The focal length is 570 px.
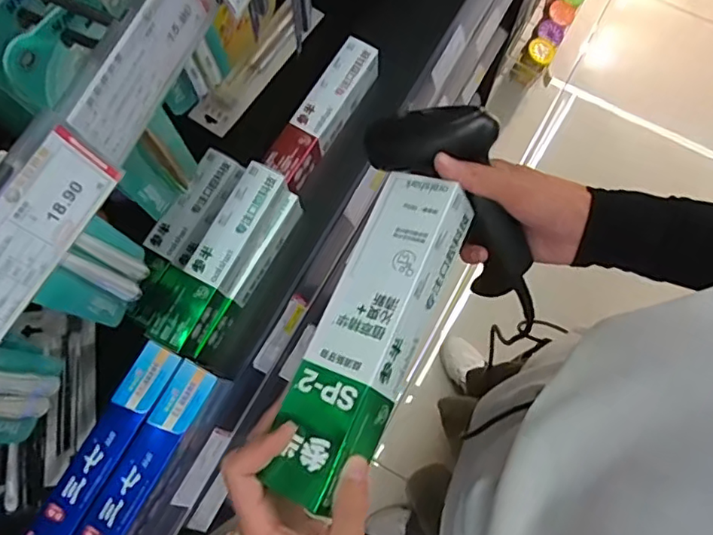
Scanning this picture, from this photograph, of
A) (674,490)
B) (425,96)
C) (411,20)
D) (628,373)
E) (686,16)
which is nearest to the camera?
(674,490)

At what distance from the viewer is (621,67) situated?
206.7cm

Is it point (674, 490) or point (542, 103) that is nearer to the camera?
point (674, 490)

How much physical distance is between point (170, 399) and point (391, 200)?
32.8cm

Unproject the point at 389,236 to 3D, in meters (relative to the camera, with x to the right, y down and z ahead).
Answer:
(0.022, -0.021, 0.386)

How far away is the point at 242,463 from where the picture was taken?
34.4cm

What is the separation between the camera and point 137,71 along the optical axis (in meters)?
0.260

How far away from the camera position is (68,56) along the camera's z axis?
31.5 cm

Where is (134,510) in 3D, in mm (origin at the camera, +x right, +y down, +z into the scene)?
(-216, 236, 554)

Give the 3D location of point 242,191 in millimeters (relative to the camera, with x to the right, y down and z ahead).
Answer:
(-129, -85, 640)

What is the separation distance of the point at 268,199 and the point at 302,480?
14.55 inches

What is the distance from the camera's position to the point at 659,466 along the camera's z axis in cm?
29.3

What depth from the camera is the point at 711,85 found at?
1.869 m

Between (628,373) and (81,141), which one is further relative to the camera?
(628,373)

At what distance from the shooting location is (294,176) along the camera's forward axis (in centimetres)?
71.0

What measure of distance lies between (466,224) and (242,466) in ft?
0.722

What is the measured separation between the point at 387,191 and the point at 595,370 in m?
0.185

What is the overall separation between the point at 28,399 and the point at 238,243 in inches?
10.36

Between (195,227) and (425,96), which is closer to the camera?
(195,227)

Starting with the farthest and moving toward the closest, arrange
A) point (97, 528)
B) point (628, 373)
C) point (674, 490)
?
point (97, 528) → point (628, 373) → point (674, 490)

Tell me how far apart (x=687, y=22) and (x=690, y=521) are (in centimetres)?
187.3

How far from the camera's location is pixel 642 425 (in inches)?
12.51

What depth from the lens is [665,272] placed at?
1.342 feet
